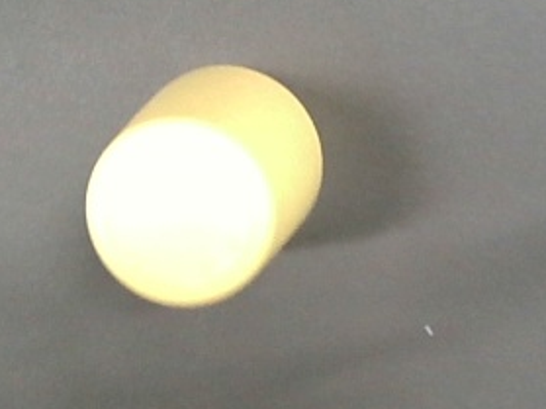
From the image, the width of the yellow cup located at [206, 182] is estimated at 5.7 centimetres.
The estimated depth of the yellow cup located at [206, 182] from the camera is 21.5 centimetres.
